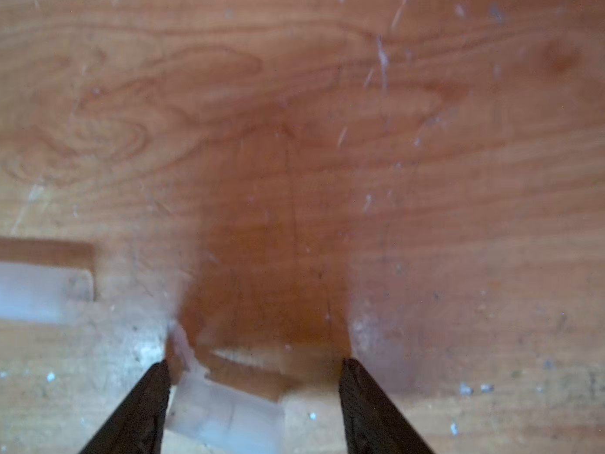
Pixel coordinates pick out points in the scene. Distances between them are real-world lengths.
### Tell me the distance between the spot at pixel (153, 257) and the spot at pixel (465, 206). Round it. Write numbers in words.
Four inches.

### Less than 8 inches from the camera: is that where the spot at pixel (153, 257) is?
Yes.

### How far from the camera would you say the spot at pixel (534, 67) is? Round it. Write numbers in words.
Three inches.

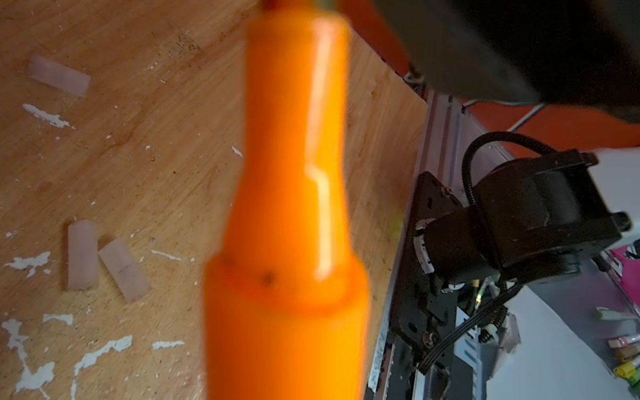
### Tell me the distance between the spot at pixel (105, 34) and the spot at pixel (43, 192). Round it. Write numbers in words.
Five inches.

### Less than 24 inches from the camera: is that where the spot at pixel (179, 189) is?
Yes.

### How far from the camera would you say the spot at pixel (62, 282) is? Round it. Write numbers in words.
Seven inches.

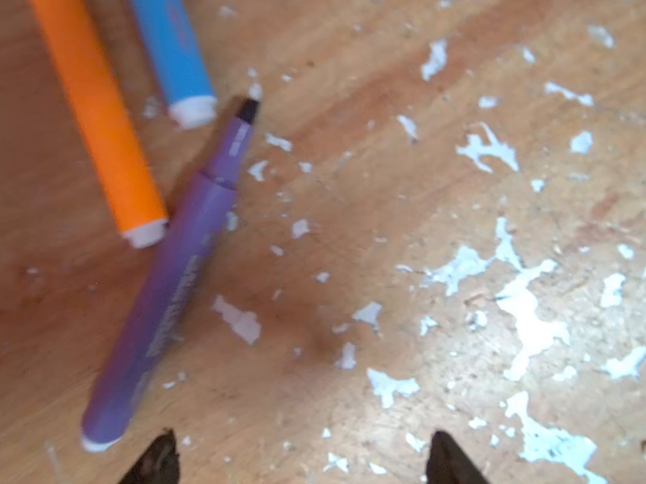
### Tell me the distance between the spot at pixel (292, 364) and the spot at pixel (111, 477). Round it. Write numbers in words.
Three inches.

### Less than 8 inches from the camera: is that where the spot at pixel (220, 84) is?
Yes.

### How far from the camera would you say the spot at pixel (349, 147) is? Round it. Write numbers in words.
Five inches.

